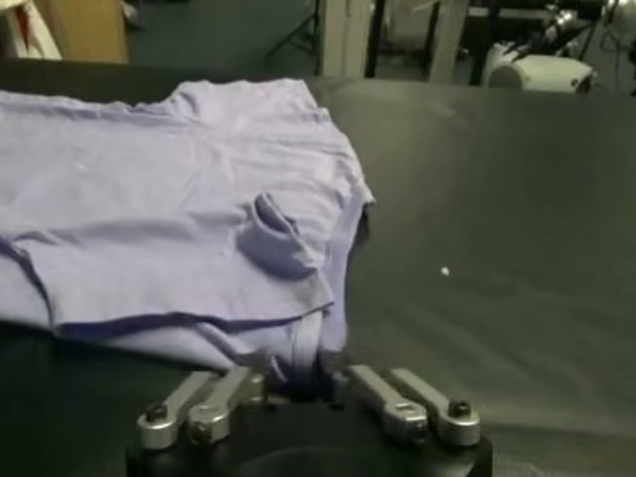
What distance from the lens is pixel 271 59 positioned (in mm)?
3236

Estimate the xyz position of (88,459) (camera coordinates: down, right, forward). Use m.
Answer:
(0.096, -0.099, 0.187)

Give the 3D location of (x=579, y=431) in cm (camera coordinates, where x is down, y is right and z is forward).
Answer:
(9.1, 12.2, 22.5)

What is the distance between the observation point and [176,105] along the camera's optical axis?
47.1 cm

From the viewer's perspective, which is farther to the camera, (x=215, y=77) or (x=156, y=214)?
(x=215, y=77)

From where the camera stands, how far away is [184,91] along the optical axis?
0.496 meters

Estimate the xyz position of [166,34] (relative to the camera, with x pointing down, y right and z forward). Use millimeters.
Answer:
(-1629, -1210, 3590)

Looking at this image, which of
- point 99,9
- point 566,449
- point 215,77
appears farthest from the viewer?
point 99,9

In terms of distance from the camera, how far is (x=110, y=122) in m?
0.444

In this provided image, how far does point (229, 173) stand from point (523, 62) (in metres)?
2.561

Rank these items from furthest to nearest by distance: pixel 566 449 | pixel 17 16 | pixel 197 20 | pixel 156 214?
pixel 197 20 > pixel 17 16 > pixel 156 214 > pixel 566 449

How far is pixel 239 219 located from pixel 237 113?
0.201 m

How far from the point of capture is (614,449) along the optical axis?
0.220 meters

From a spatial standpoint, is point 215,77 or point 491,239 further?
point 215,77

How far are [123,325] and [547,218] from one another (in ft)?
1.033

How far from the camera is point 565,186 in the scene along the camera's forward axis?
0.411 metres

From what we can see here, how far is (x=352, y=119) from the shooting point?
49.1 cm

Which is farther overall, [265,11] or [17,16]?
[265,11]

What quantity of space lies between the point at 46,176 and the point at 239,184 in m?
0.160

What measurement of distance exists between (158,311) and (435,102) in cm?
41.6

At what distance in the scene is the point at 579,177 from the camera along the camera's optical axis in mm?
424

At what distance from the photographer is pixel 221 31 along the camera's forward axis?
3.744m

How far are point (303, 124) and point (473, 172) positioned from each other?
0.551 feet
